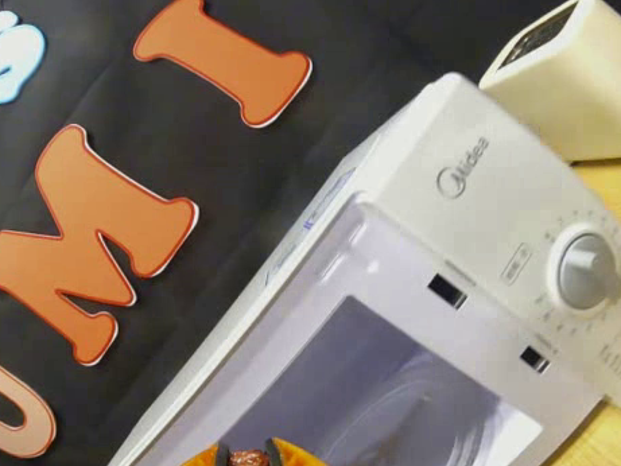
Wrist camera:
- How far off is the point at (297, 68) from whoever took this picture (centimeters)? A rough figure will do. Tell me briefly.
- Maybe 67 centimetres.
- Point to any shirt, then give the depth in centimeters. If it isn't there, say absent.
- absent
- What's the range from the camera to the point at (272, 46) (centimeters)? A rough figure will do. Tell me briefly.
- Roughly 67 centimetres.
